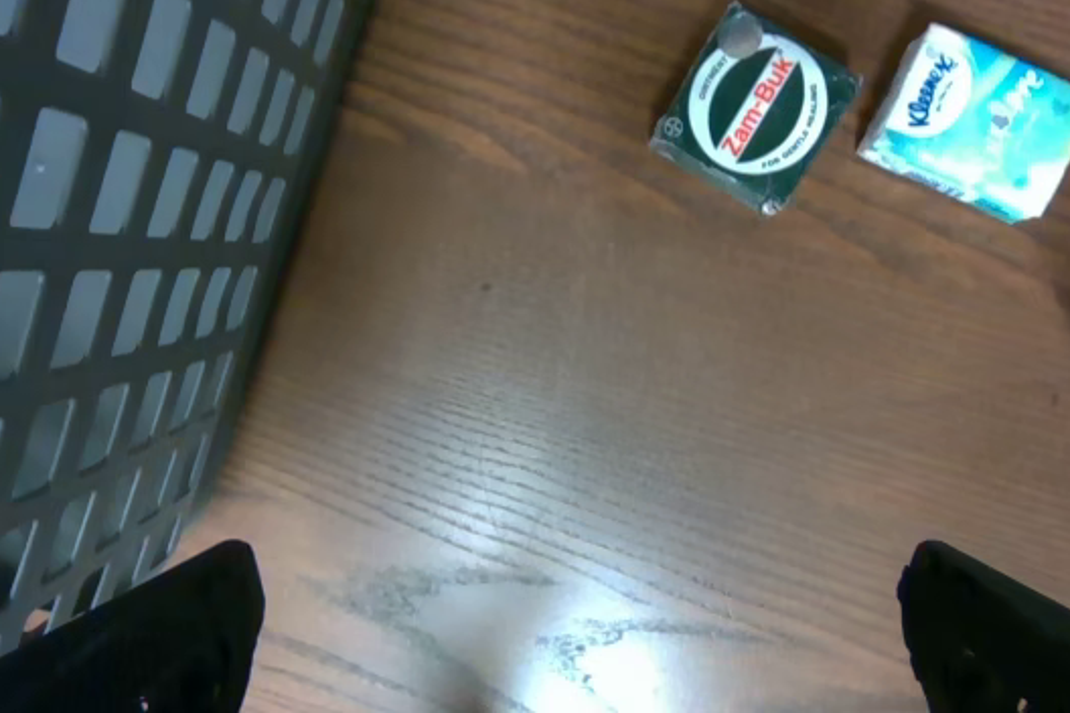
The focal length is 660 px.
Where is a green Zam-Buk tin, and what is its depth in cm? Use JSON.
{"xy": [765, 96], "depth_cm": 26.3}
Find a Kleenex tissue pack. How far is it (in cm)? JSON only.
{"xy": [981, 122], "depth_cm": 25.7}
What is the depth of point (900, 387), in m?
0.298
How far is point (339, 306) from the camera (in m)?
0.309
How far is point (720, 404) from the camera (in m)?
0.304
